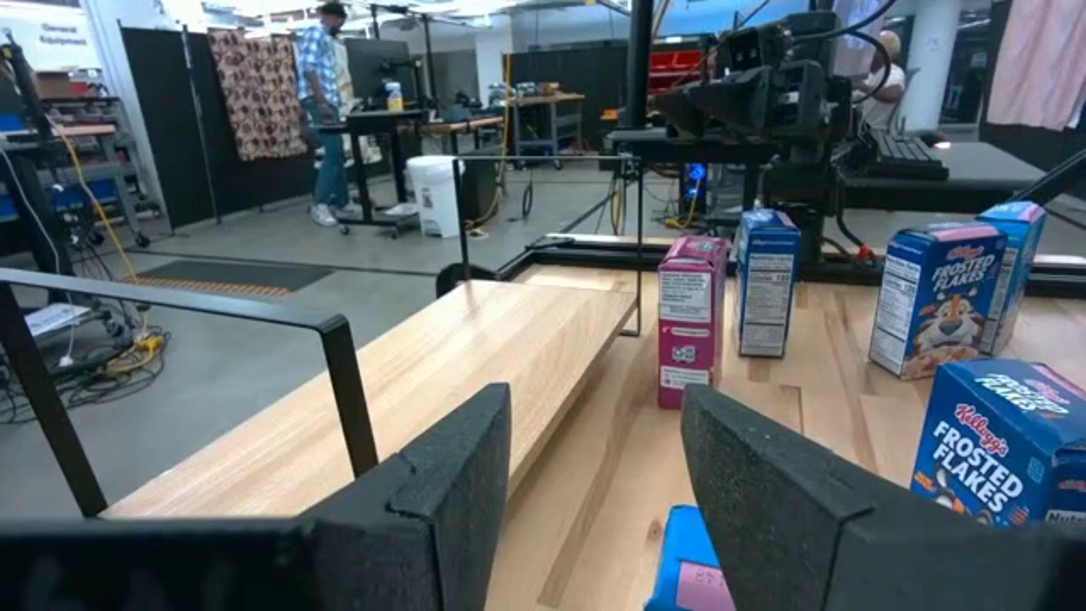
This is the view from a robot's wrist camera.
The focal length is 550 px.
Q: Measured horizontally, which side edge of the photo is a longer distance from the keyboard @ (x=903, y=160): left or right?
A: left
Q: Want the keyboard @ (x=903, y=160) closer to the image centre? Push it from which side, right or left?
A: right
